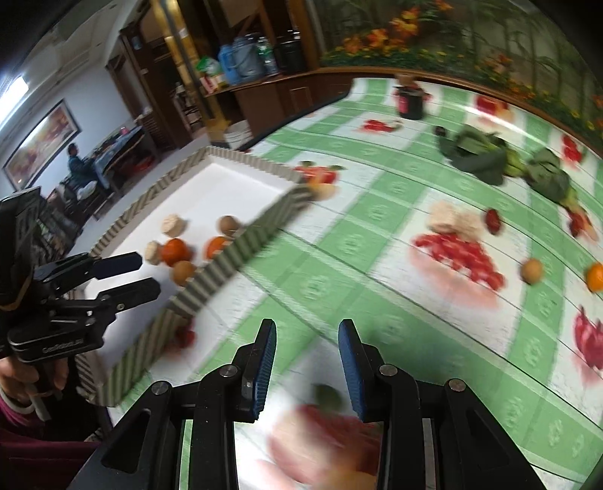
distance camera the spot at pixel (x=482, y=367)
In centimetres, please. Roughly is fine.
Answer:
~12 centimetres
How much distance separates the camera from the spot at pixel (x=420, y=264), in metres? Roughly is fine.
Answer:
~0.18 metres
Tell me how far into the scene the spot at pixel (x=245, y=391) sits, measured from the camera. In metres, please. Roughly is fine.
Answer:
~0.07 metres
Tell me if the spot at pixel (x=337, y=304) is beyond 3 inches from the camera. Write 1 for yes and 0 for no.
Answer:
1
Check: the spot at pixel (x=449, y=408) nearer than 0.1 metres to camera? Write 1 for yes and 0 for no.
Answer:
1
